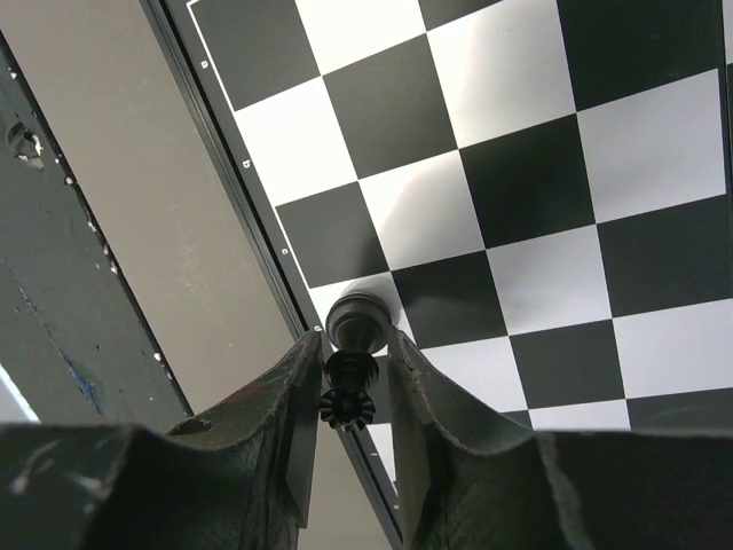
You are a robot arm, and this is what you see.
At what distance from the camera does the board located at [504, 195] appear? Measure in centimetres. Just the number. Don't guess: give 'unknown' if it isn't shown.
14.6
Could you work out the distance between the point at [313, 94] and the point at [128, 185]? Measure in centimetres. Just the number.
10.9
